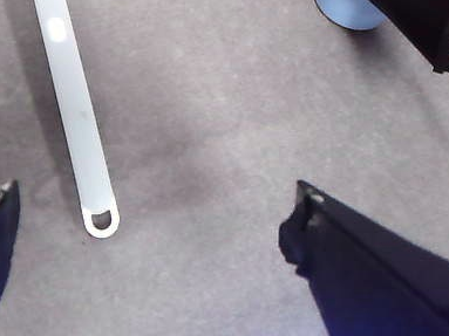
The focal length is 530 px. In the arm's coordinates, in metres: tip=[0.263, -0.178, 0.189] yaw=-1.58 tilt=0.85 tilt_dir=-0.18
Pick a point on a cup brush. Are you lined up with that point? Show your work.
Cup brush: pixel (60, 34)
Spot straight below the gripper: (96, 302)
Offset right in the image ≈ -0.031 m
Offset up in the image ≈ 0.148 m
Image right, in the arm's axes = (cos(yaw), sin(yaw)) = (cos(-1.58), sin(-1.58)) = (-0.009, -1.000)
Image up, in the arm's axes = (-sin(yaw), cos(yaw)) = (1.000, -0.009)
Move = offset right × image right + offset up × image up = -0.031 × (-0.009, -1.000) + 0.148 × (1.000, -0.009) = (0.148, 0.030) m
Goal = tip + move = (0.263, -0.178) + (0.148, 0.030) = (0.411, -0.148) m
Distance to move = √(0.148² + 0.030²) = 0.151 m
Lined up (within 0.02 m)? 0.151 ≥ 0.02, so no
